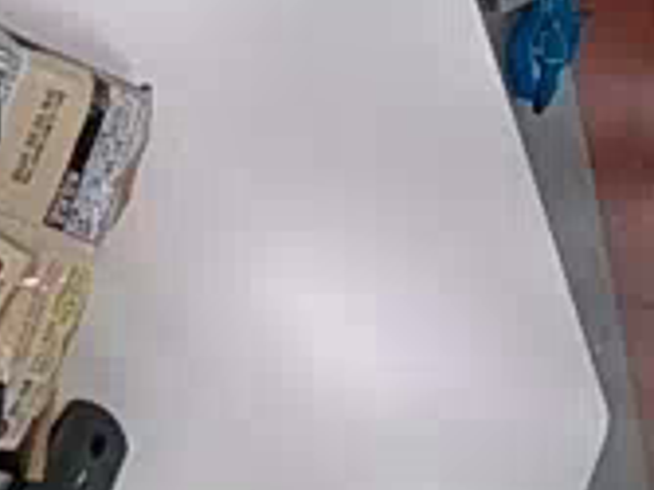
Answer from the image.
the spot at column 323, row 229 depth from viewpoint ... 21 inches
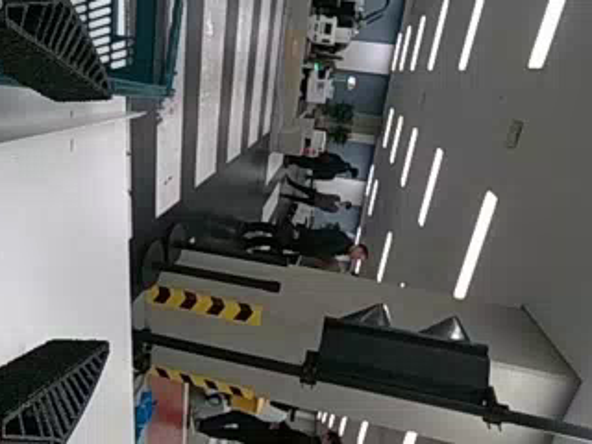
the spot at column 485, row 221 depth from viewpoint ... 164 inches
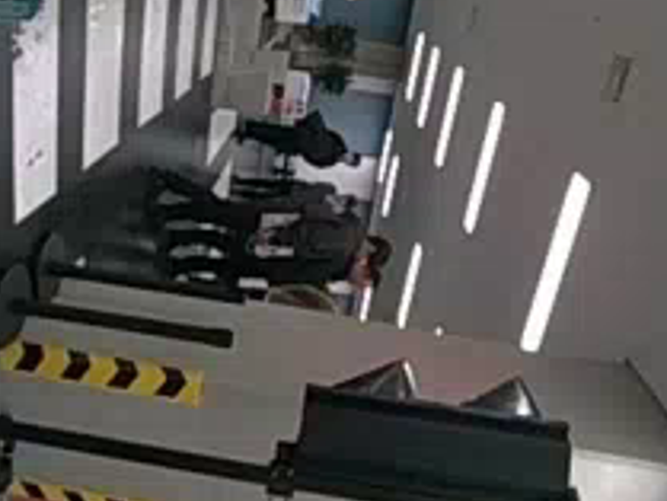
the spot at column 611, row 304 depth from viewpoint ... 147 inches
